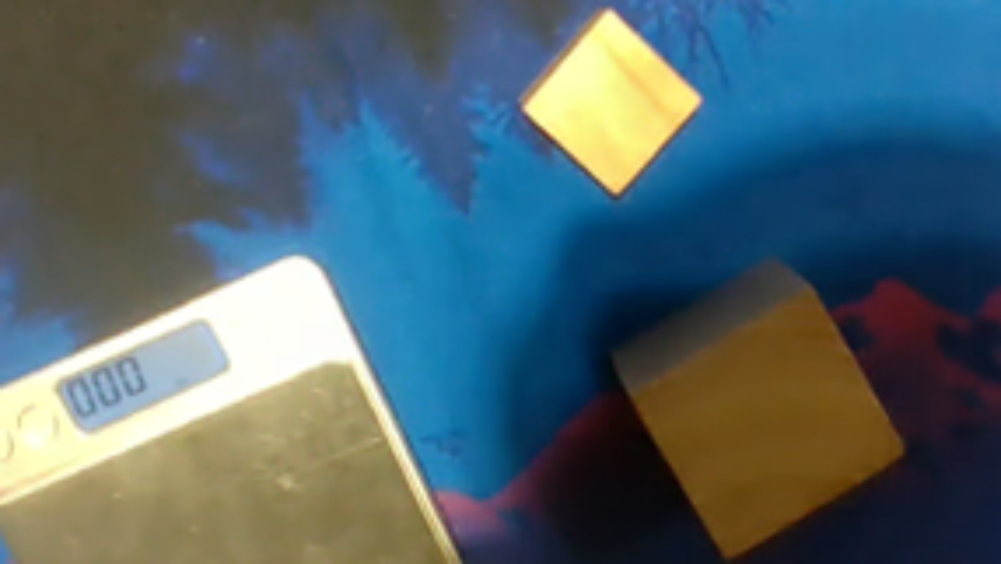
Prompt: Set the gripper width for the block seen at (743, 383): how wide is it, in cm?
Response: 4.9 cm

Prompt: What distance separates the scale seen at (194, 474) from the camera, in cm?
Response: 40.4 cm

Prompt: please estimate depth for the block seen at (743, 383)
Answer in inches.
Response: 14.3 in

